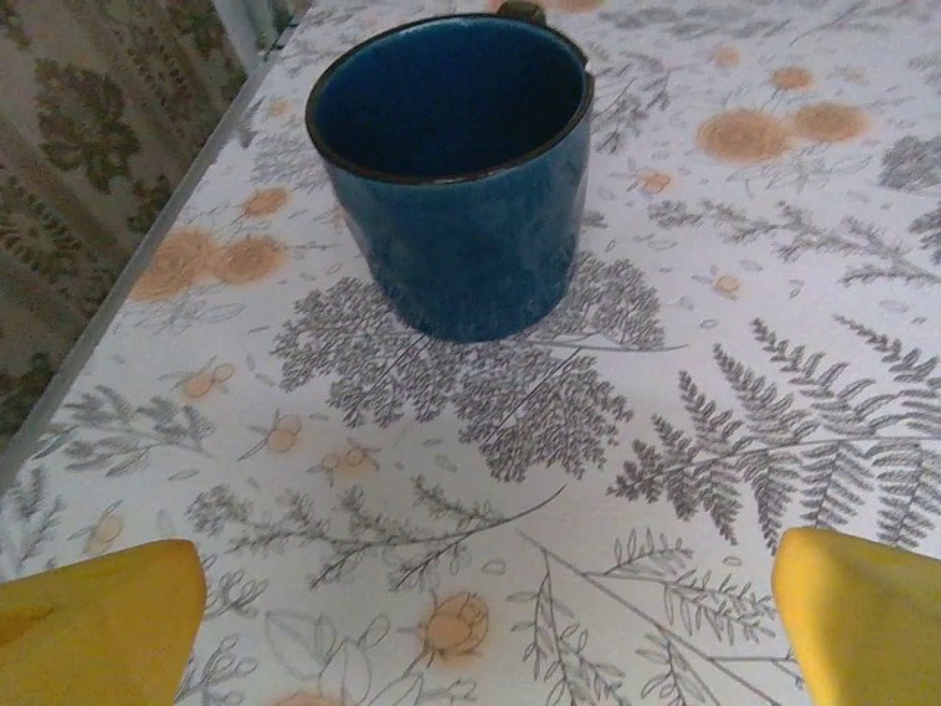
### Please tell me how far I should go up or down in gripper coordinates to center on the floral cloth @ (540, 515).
down 5.7 centimeters

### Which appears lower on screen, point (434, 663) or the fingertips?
point (434, 663)

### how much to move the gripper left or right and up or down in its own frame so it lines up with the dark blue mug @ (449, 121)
left 1.3 centimeters / up 5.6 centimeters

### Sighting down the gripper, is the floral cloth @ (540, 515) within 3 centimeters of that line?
no

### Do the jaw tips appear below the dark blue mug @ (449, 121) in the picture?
yes

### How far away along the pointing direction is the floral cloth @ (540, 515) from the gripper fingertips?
7.6 centimeters

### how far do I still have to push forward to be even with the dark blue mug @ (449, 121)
17.7 centimeters

